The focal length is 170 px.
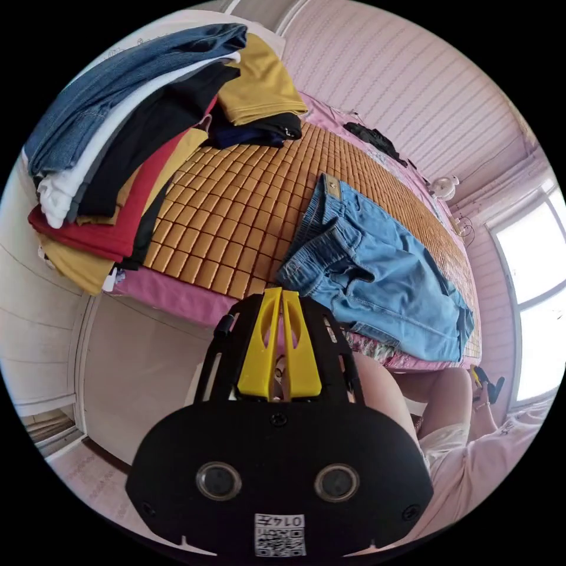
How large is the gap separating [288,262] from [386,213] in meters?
0.394

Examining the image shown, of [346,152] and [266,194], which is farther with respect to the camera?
[346,152]

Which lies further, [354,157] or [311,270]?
[354,157]

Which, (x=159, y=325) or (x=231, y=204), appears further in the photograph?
(x=159, y=325)

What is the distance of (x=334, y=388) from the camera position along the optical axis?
60mm

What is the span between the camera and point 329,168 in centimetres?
41.7

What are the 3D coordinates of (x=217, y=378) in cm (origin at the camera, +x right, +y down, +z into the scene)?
(-2.9, 3.8, 6.2)

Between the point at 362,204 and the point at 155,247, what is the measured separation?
0.477m

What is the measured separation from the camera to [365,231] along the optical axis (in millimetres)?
344

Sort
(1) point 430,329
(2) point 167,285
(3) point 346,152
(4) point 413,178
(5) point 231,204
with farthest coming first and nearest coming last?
1. (4) point 413,178
2. (3) point 346,152
3. (1) point 430,329
4. (5) point 231,204
5. (2) point 167,285

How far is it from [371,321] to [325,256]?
5.87 inches

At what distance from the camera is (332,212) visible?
0.316 metres

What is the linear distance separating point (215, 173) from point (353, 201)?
0.337 meters

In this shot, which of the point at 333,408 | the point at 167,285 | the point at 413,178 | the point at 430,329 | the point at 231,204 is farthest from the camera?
the point at 413,178

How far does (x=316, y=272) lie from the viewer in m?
0.247

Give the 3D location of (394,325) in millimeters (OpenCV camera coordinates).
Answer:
(227, 76, 299)

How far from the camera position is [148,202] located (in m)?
0.167

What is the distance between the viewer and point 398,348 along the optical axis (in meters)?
0.318

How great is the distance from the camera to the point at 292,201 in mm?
314

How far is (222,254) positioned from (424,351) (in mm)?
541

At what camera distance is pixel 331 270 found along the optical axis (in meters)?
0.264

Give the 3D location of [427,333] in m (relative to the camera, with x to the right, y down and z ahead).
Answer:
(0.393, 0.123, 0.351)

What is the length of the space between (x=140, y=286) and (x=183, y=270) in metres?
0.083
